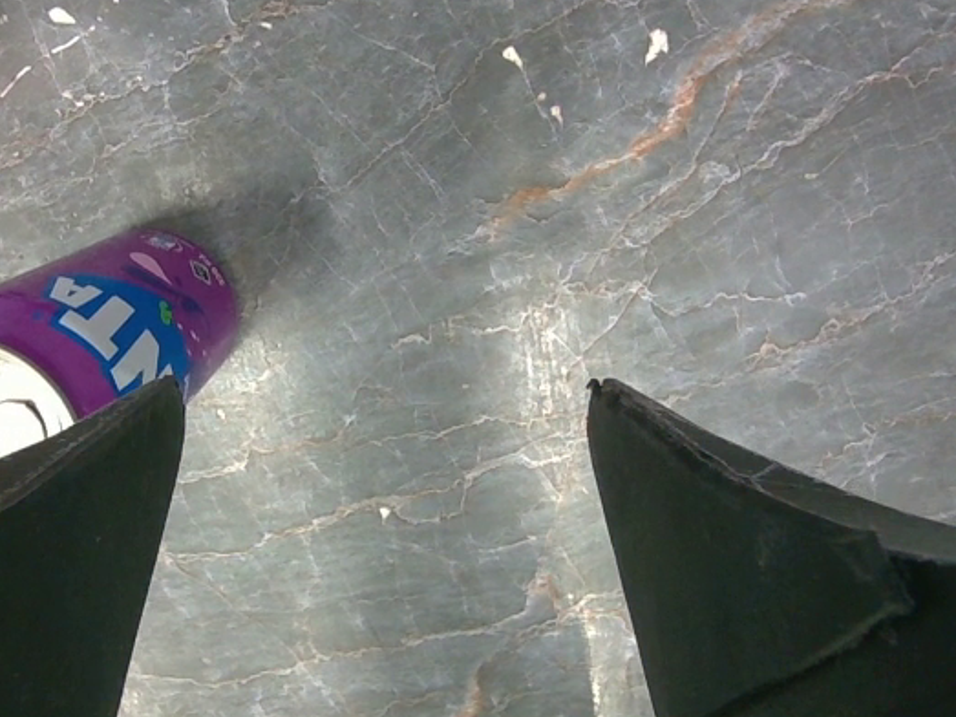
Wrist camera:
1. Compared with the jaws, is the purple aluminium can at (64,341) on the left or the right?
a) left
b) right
a
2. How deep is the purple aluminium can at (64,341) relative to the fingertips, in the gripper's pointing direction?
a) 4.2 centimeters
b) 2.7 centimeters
b
